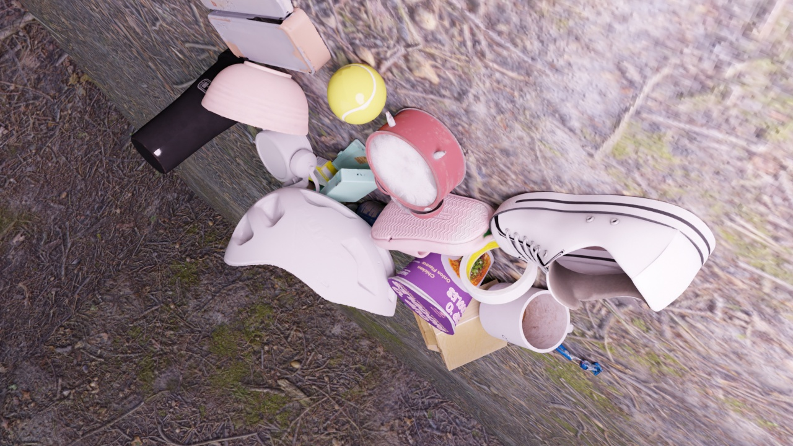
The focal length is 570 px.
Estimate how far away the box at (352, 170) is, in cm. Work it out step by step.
Edge pixels: (354, 139), (354, 202)
Real size parallel to the image plane ≈ 10.0 cm
Apparent size = 202 − 139 = 63 px
Distance from the camera = focal length × real size / apparent size = 570 × 10.0 / 63 = 90.5 cm
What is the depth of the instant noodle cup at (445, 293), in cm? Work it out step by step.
Edge pixels: (488, 251), (443, 332)
Real size parallel to the image plane ≈ 13.3 cm
Apparent size = √((488 − 443)² + (332 − 251)²) = 93 px
Distance from the camera = focal length × real size / apparent size = 570 × 13.3 / 93 = 81.5 cm
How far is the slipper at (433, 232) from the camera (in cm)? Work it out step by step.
Edge pixels: (371, 229), (489, 224)
Real size parallel to the image plane ≈ 15.6 cm
Apparent size = √((489 − 371)² + (229 − 224)²) = 118 px
Distance from the camera = focal length × real size / apparent size = 570 × 15.6 / 118 = 75.4 cm
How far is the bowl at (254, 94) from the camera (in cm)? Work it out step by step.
Edge pixels: (205, 93), (308, 125)
Real size parallel to the image plane ≈ 15.2 cm
Apparent size = √((308 − 205)² + (125 − 93)²) = 108 px
Distance from the camera = focal length × real size / apparent size = 570 × 15.2 / 108 = 80.2 cm
